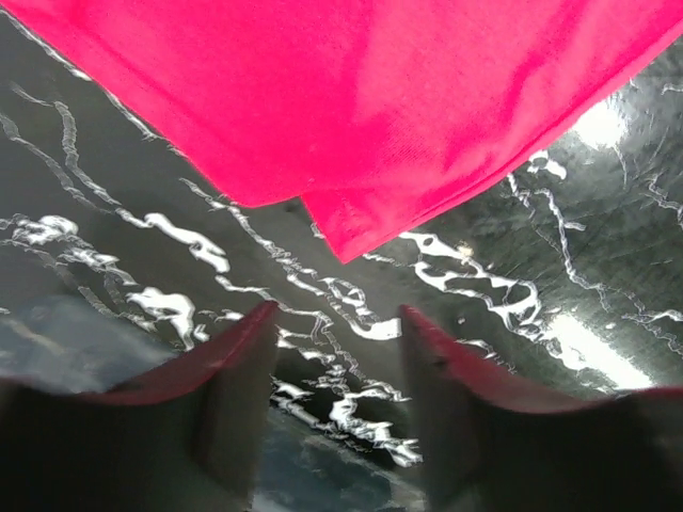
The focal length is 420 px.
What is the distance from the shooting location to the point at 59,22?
179mm

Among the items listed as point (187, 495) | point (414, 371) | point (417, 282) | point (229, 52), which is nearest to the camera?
point (187, 495)

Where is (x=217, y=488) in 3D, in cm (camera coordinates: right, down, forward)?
(-2.3, 4.2, 7.7)

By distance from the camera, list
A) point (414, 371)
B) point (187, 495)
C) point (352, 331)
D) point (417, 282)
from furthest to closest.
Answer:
point (352, 331), point (417, 282), point (414, 371), point (187, 495)

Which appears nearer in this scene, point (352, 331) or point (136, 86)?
point (136, 86)

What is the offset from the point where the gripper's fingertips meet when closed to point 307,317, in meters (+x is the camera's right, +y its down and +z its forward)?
(-0.020, 0.016, 0.108)

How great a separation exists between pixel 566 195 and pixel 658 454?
19.9 centimetres

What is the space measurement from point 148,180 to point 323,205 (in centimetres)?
9.6

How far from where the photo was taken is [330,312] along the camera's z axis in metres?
0.254

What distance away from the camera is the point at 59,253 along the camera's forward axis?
0.822 feet

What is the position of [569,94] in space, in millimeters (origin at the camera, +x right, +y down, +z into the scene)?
(96, -70, 175)

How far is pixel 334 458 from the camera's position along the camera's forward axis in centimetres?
30.0

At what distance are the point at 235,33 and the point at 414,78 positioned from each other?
0.081 meters

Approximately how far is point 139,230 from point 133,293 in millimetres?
47

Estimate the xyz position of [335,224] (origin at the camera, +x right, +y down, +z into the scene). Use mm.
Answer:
(-4, -18, 218)

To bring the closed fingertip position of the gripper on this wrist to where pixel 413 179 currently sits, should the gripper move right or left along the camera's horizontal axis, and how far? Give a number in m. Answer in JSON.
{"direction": "right", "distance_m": 0.035}

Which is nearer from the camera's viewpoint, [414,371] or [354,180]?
[414,371]

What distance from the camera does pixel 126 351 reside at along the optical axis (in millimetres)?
279

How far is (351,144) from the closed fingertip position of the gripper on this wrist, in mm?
81

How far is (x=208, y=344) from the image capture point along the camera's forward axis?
0.335 feet

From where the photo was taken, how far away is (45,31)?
18.0cm

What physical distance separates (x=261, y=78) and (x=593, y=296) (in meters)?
0.210

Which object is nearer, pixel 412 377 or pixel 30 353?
pixel 412 377

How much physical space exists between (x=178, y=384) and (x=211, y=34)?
6.49 inches

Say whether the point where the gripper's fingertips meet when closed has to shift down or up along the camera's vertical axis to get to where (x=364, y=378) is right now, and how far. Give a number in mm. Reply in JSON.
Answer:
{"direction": "down", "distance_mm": 60}

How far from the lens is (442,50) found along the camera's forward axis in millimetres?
176

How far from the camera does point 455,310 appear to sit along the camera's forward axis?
0.245m
